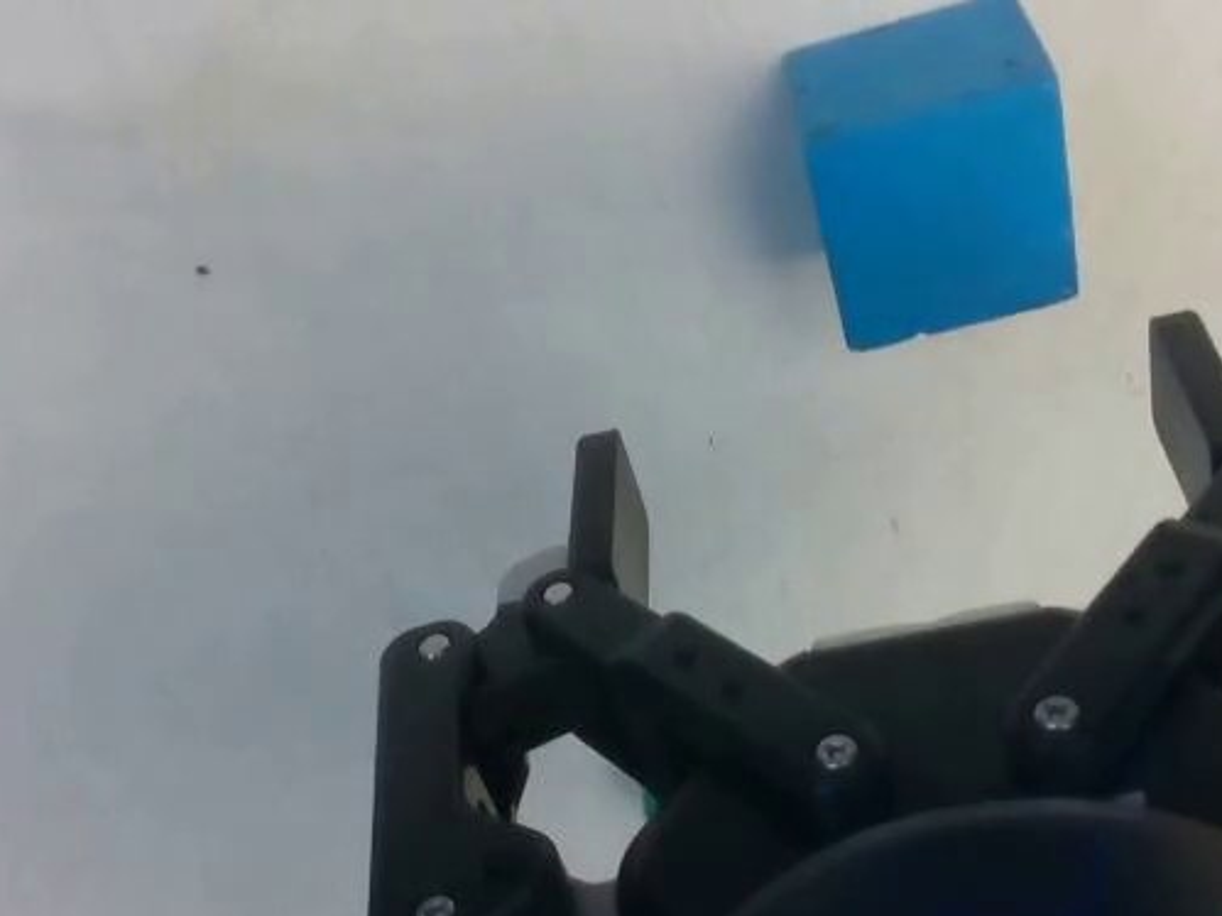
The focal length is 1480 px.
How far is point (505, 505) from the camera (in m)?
0.40
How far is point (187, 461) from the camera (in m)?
0.39
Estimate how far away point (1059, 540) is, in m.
0.41
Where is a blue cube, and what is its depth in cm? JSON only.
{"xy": [936, 167], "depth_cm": 29.3}
